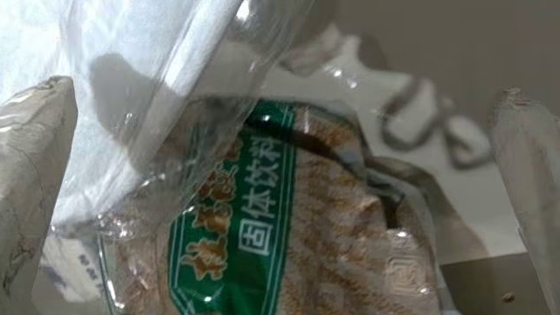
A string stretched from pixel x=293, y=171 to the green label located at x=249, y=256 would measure 0.063 meters.
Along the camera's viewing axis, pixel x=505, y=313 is 0.360 meters out.
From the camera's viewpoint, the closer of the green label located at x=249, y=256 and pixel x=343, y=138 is the green label located at x=249, y=256.
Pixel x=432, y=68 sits 0.354 meters from the camera.
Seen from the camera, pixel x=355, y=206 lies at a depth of 0.354 meters.
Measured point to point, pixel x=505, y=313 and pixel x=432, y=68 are 0.156 meters apart.
